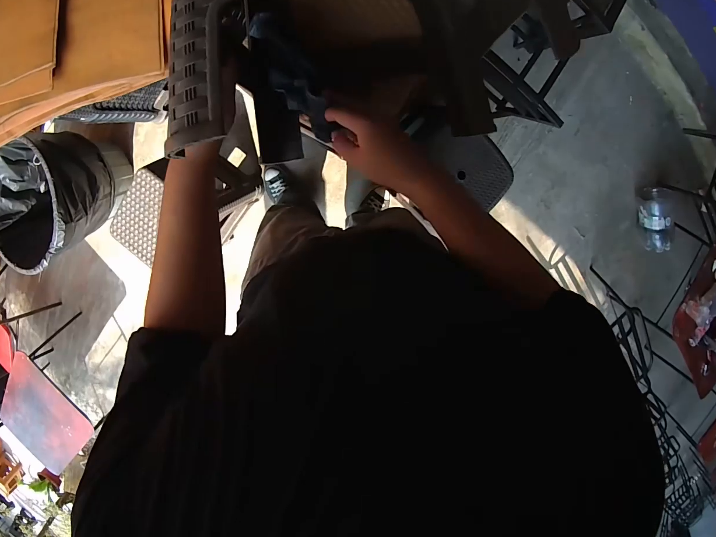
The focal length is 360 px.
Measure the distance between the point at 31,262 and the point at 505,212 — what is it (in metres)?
2.08

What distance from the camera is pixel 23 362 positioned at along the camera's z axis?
1.10m

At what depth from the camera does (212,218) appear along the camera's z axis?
39.5cm

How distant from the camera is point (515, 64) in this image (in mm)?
1255

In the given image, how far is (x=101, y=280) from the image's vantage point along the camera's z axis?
5.507 ft

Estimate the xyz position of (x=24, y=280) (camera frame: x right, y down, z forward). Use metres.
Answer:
(-2.273, 0.094, 1.665)

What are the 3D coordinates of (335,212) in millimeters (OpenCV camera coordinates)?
(-96, -241, 1538)

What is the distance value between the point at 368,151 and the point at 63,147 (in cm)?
130.3

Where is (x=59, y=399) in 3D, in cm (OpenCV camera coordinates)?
(-140.6, 65.6, 119.1)

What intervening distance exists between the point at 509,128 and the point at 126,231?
1571 mm

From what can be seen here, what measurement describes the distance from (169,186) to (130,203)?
2.559ft

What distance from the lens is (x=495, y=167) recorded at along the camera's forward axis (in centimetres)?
93.4

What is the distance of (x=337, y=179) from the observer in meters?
1.51

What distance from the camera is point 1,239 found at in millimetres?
994

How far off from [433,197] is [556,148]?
1.40 metres

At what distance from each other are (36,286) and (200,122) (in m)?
2.52

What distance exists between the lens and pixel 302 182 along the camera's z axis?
4.867 feet

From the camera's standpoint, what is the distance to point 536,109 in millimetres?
684
